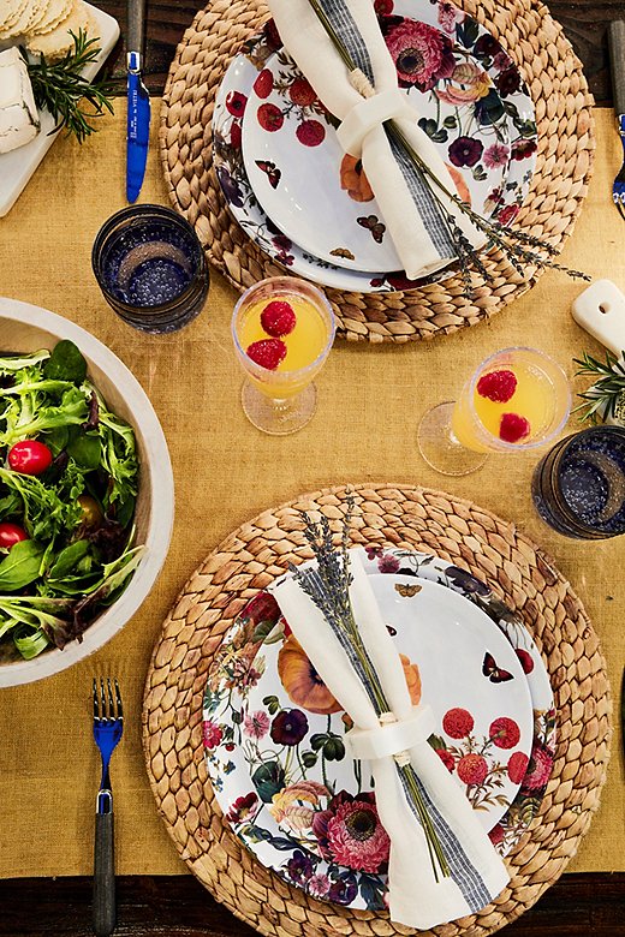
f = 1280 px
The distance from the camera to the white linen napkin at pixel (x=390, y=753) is 880 millimeters.
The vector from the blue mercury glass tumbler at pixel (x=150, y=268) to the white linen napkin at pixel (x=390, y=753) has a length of 408 millimeters.
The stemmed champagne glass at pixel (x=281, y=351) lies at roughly 956 millimeters from the camera.
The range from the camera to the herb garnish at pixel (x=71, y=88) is 975 millimeters.
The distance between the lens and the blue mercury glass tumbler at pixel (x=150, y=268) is 986 millimeters.
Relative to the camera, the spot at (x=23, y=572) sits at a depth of 867 millimeters.
